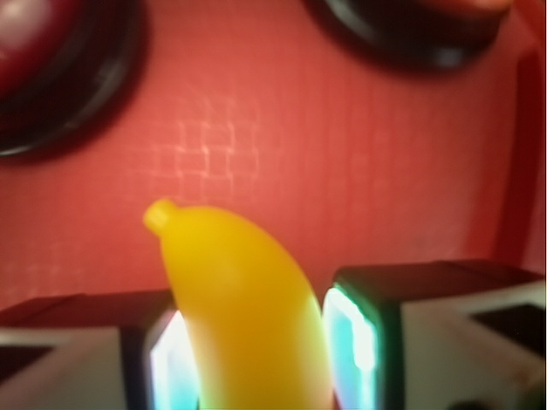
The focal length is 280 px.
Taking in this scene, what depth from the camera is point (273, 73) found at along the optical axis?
0.326 feet

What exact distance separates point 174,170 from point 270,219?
1.45 inches

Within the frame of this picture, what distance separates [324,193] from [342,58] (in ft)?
0.166

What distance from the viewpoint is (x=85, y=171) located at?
9.4 cm

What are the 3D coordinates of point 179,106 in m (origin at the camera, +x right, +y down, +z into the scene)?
(-0.028, -0.036, 0.097)

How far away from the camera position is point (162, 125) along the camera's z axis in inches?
3.78

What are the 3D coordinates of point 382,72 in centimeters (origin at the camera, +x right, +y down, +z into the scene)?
(4.6, -5.1, 10.2)

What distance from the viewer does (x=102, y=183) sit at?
0.308 feet

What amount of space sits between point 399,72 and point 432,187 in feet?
0.147

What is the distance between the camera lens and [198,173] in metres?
0.096

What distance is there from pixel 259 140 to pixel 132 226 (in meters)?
0.052

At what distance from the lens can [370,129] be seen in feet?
0.331

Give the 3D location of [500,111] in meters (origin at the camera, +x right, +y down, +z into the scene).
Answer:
(0.097, -0.040, 0.105)

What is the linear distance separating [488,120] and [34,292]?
18.1 centimetres

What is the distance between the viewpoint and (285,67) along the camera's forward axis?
0.328ft

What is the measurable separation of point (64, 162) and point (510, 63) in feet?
0.591

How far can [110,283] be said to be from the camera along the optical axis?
93 millimetres

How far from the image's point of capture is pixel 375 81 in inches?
4.00
